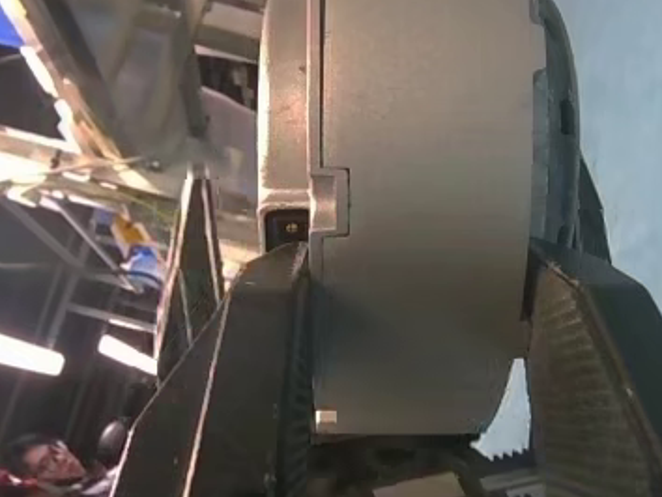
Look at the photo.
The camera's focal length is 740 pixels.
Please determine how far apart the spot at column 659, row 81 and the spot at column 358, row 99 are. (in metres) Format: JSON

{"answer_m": 0.282}

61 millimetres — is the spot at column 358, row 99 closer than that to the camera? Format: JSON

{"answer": false}

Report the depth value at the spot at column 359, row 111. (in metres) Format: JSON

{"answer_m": 0.086}

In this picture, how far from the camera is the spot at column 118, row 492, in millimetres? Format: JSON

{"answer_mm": 64}

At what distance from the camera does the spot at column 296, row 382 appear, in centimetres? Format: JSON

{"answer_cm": 7.2}

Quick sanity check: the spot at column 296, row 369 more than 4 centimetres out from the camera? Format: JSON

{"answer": true}

